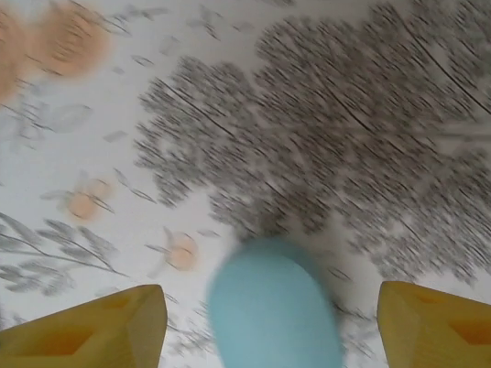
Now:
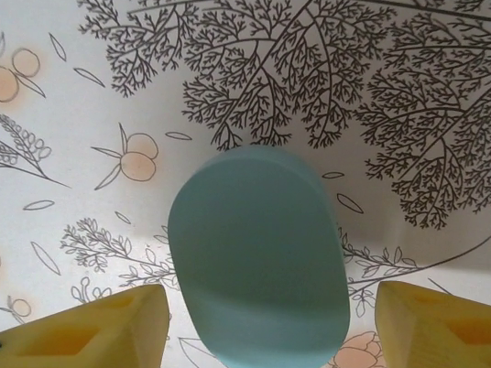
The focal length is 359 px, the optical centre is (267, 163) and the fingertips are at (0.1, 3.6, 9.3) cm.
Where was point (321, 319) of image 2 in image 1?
out of view
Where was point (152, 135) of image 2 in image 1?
[189, 234]
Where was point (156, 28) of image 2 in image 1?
[187, 160]
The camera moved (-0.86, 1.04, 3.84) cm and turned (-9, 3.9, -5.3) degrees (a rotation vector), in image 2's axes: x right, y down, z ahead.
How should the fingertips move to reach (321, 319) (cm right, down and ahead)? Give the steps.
Match in image 1: out of view, so can't triangulate
Depth ≈ 8.3 cm
Right of the camera = (x - centre x) * depth / focal length = (321 - 267) * 8.3 / 359 = 1.2 cm
Down from the camera = (y - centre y) * depth / focal length = (319 - 163) * 8.3 / 359 = 3.6 cm
Offset = (right, down, depth) - fingertips = (1.2, 3.6, 8.3) - (0.1, 3.6, 9.3) = (1.1, 0.0, -1.0) cm
Would closing now pinch that exact spot? yes
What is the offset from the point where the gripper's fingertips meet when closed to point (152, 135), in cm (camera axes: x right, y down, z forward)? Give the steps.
Match in image 1: (189, 234)
Lens distortion: small
Corrected for the turn = (189, 234) rotated by (9, -3.9, 5.3) degrees = (161, 169)
Shift in y = 169 - 135 = 34 px
Pixels from centre = 169 - 163 = 6 px
Depth = (focal length * move down - pixels from centre * move ahead) / shift = (359 * 1.04 - 6 * 3.84) / 34 = (373.36 - 23.04) / 34 = 350.32 / 34 = 10.3 cm
Right of the camera = (x - centre x) * depth / focal length = (152 - 267) * 10.3 / 359 = -3.3 cm
Down from the camera = (y - centre y) * depth / focal length = (135 - 163) * 10.3 / 359 = -0.8 cm
Offset = (right, down, depth) - fingertips = (-3.3, -0.8, 10.3) - (0.1, 3.6, 9.3) = (-3.4, -4.4, 1.0) cm
Would closing now pinch that exact spot? no
